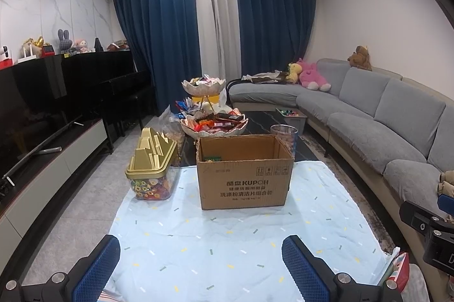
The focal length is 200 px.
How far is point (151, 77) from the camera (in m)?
2.54
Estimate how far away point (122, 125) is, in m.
2.22
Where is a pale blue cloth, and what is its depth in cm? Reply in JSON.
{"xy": [235, 251], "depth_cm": 41.5}
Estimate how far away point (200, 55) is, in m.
2.33
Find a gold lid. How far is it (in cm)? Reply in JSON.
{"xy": [152, 168], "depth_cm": 53.3}
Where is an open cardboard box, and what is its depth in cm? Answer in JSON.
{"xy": [245, 174], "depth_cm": 45.6}
